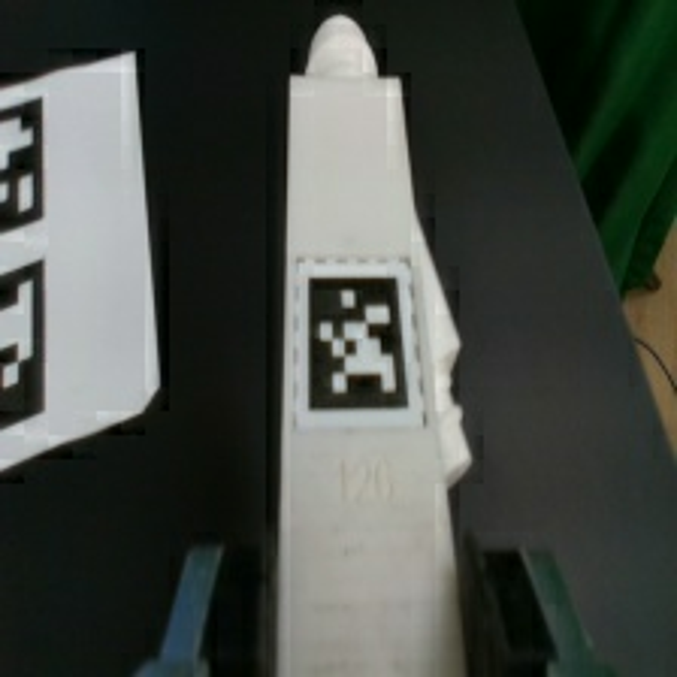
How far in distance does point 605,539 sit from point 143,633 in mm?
205

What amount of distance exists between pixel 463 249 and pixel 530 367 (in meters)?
0.049

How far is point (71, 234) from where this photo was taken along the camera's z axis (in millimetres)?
244

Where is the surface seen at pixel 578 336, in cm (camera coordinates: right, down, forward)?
(12.3, 0.1, 25.0)

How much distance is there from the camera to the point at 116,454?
21.5 centimetres

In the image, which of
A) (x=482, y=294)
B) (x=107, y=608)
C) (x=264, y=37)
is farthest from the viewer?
(x=264, y=37)

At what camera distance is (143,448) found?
217 millimetres

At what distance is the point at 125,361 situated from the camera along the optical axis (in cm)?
22.8

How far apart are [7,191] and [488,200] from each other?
25.7 centimetres

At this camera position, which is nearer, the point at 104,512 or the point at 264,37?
the point at 104,512

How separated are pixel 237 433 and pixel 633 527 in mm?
186

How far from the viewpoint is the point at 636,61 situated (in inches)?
20.64

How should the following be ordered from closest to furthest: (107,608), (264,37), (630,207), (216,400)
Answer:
1. (107,608)
2. (216,400)
3. (264,37)
4. (630,207)

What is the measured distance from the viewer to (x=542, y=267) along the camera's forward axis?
0.855 feet

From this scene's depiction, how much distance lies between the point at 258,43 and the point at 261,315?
108 mm

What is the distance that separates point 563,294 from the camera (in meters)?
0.256

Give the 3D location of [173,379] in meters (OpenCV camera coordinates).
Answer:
(-0.081, 0.012, 0.227)

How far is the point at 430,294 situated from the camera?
0.214 m

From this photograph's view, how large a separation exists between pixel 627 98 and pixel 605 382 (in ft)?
1.285

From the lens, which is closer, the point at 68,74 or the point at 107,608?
the point at 107,608

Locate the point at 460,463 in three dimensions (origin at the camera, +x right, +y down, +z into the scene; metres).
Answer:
(0.050, 0.031, 0.201)

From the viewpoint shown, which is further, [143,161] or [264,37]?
[264,37]

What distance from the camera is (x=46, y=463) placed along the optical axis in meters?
0.212
